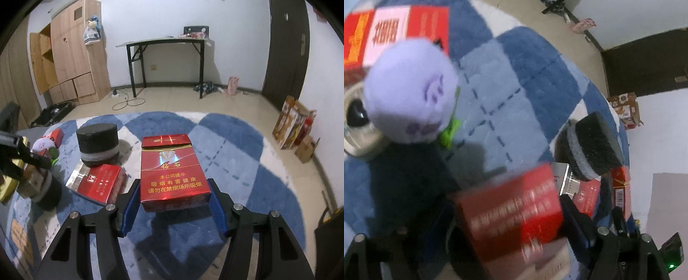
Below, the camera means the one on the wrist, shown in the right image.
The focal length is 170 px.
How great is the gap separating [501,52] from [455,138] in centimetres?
9.6

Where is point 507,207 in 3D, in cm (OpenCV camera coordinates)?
(-0.4, 3.2, 7.3)

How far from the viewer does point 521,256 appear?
2.81 inches

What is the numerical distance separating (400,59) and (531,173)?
8.2 cm

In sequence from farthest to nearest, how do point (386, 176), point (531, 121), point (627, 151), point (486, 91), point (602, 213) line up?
point (627, 151)
point (602, 213)
point (531, 121)
point (486, 91)
point (386, 176)

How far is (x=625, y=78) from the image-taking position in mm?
1622

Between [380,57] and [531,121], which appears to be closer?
[380,57]

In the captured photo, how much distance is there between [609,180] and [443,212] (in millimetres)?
270

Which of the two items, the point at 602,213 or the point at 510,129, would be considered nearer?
the point at 510,129

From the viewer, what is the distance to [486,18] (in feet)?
0.46

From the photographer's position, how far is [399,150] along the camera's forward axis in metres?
0.09

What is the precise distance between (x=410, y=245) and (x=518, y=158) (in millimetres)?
112

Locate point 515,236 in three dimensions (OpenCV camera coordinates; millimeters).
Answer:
(0, 47, 72)

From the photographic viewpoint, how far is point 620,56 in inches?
66.90

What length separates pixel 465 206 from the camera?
65 mm

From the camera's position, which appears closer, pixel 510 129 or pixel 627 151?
pixel 510 129

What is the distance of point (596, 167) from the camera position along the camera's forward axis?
149mm

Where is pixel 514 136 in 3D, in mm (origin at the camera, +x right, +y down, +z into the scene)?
(-1, -3, 147)

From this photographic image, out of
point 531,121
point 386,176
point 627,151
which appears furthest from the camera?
point 627,151

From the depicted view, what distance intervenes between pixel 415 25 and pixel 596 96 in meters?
0.27

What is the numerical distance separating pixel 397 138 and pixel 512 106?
0.10 m

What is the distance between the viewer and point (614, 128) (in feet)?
0.94

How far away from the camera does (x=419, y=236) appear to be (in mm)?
56
